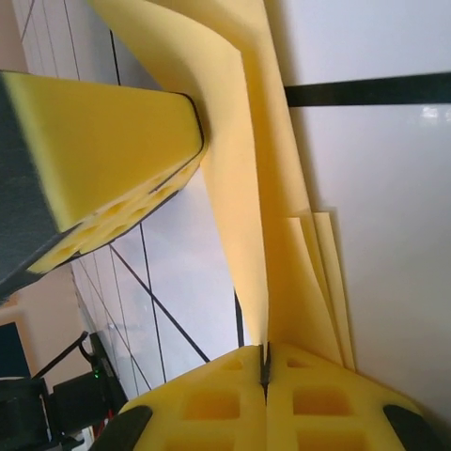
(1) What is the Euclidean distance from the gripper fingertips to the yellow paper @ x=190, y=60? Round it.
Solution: 8 centimeters
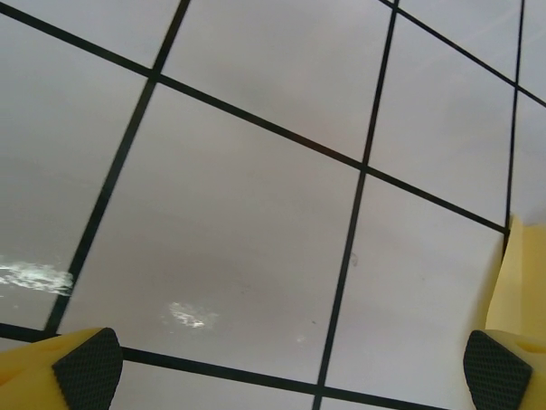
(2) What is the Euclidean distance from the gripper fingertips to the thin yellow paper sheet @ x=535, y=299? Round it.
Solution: 18 centimeters
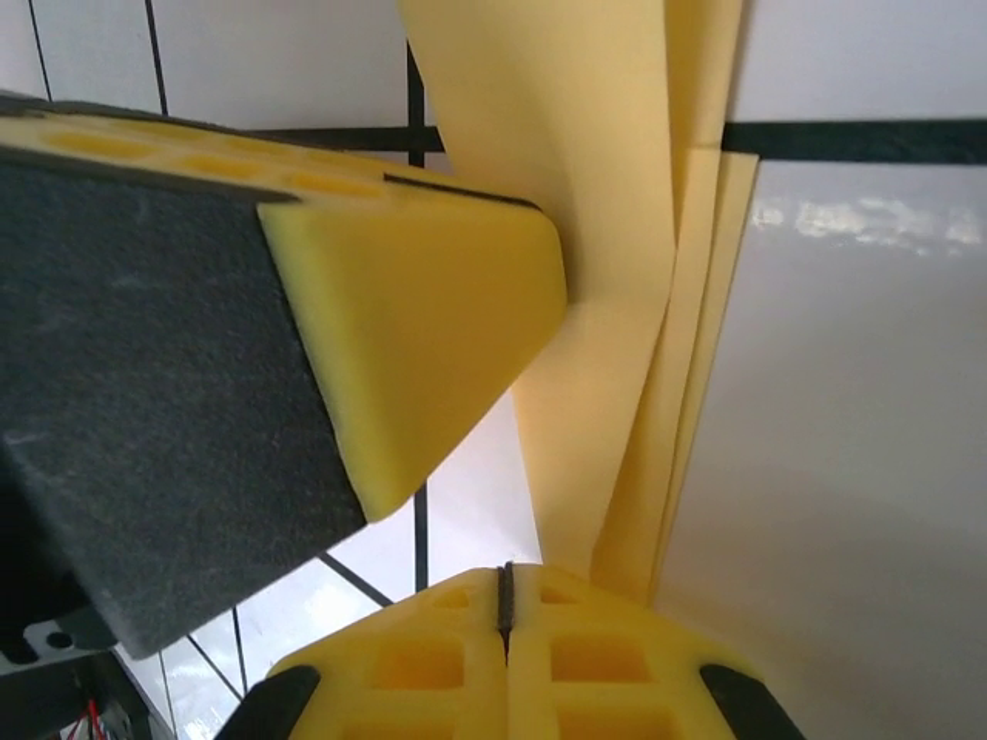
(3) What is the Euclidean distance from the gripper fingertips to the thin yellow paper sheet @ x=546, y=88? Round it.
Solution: 7 centimeters
